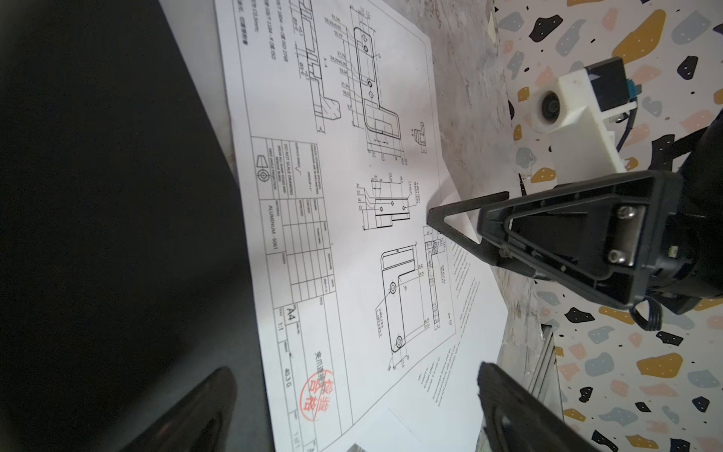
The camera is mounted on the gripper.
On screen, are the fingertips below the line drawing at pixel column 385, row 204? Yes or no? yes
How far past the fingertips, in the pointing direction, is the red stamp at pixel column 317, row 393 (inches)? around 1.3 in
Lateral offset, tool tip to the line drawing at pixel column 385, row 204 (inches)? 1.0 in to the right
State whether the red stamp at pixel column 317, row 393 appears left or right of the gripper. left
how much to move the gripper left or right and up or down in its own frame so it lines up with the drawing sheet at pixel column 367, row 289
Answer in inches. 0.4 in to the right, then 1.0 in down
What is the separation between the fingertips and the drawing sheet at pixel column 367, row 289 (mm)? around 88 mm
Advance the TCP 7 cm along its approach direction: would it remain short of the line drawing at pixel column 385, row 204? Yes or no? yes
